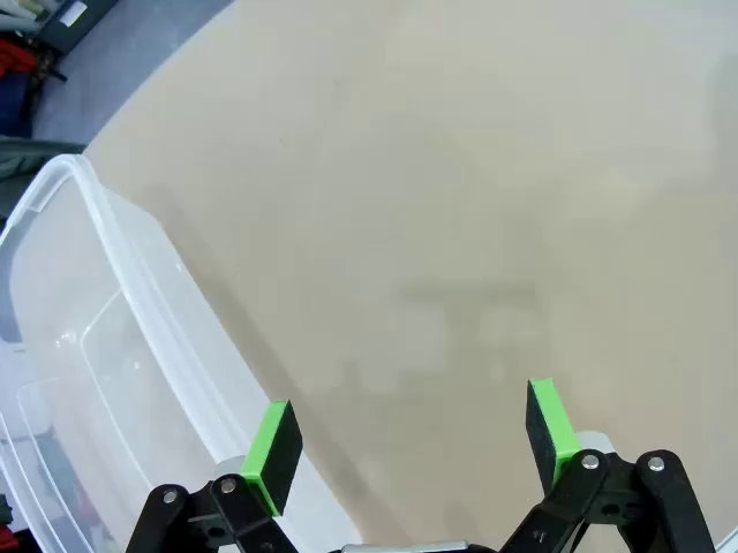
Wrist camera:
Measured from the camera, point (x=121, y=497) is 28.5 centimetres away.
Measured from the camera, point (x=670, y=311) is 21.4 centimetres away.
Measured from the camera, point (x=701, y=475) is 19.4 centimetres away.
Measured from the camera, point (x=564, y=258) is 23.4 centimetres away.
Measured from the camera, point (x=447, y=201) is 25.4 centimetres away.
